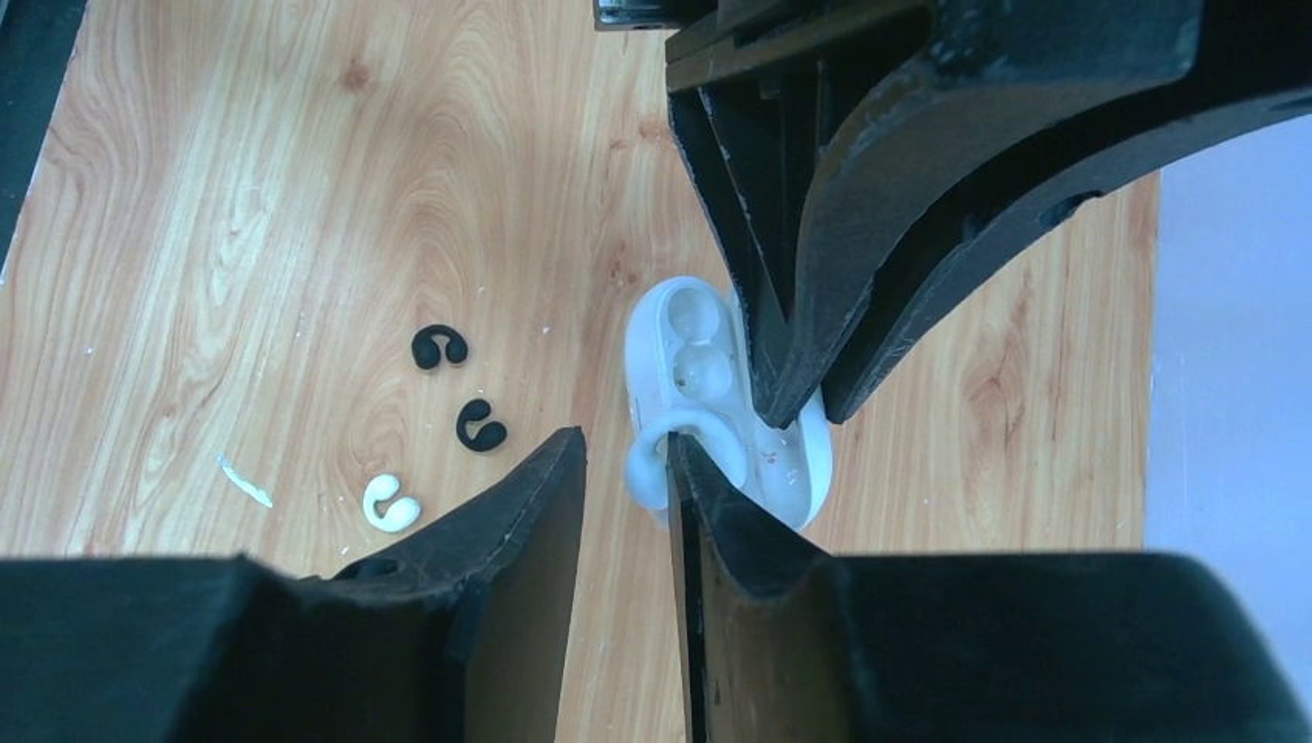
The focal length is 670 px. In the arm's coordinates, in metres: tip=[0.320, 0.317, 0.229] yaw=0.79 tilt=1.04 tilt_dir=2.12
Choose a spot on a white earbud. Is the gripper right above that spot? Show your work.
White earbud: at (398, 517)
Going straight down, the gripper lands at: (488, 447)
Error right in the image ≈ -0.042 m
Error up in the image ≈ -0.034 m
Image right, in the arm's axes = (cos(yaw), sin(yaw)) = (cos(0.79), sin(0.79)) = (0.704, 0.710)
Image up, in the arm's axes = (-sin(yaw), cos(yaw)) = (-0.710, 0.704)
Move = error right · image right + error up · image up = -0.042 · (0.704, 0.710) + (-0.034) · (-0.710, 0.704) = (-0.005, -0.054) m
Goal = tip + move = (0.320, 0.317) + (-0.005, -0.054) = (0.315, 0.263) m
Length of the move = √((-0.005)² + (-0.054)²) = 0.054 m
Lined up (within 0.02 m)? 0.054 ≥ 0.02, so no
